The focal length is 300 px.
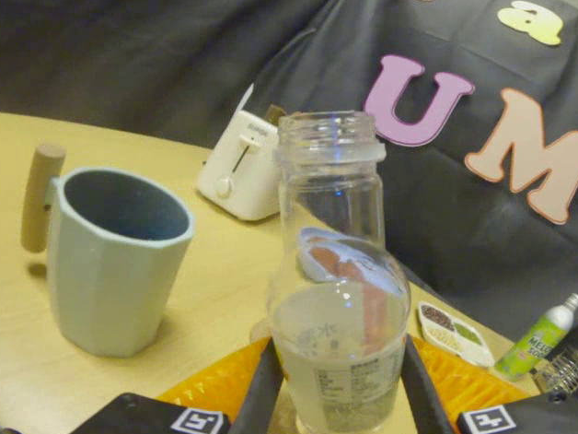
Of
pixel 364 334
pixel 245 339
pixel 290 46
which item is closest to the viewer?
pixel 364 334

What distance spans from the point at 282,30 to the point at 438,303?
1079 mm

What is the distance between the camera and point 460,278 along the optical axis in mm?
691

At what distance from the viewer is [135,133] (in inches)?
30.31

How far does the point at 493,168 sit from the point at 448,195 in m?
0.156

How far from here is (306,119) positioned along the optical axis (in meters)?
0.094

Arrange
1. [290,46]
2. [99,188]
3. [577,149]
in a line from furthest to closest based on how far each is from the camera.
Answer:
[290,46]
[577,149]
[99,188]

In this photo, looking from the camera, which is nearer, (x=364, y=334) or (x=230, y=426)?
(x=230, y=426)

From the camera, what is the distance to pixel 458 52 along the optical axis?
0.696 meters

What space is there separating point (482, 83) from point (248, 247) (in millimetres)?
816

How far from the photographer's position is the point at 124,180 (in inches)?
6.89

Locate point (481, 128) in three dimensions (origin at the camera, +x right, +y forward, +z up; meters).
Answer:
(0.511, 0.666, 0.286)

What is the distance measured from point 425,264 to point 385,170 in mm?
321

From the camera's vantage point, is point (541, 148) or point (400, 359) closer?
point (400, 359)

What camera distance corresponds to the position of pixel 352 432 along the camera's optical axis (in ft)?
0.370

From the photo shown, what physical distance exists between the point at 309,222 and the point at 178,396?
0.090 metres

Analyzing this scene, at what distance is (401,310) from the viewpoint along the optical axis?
4.05 inches

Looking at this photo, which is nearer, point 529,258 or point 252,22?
point 529,258

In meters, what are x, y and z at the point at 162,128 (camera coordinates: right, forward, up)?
(-0.399, 0.834, 0.305)

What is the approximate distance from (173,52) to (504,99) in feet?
3.097

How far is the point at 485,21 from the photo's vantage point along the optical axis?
2.112 feet

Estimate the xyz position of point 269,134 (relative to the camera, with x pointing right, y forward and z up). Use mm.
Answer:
(-33, 437, 140)

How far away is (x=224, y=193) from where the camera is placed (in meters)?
0.464
